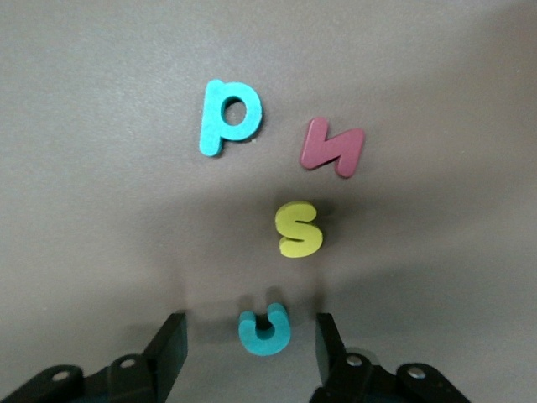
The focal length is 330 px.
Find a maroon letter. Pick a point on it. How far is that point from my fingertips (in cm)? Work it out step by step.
Where the fingertips would meet: at (250, 328), depth: about 16.4 cm
Maroon letter: at (333, 148), depth: about 14.0 cm
Forward = object depth - fingertip depth = 14.0 - 16.4 = -2.4 cm
Right of the fingertips: about 3.7 cm
Down from the fingertips: about -8.7 cm
Distance = sqrt(forward^2 + right^2 + down^2) = sqrt((-2.4)^2 + 3.7^2 + (-8.7)^2) = 9.8 cm
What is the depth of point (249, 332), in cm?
15.1
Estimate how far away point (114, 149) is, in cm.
14.2
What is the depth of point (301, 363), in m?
0.16
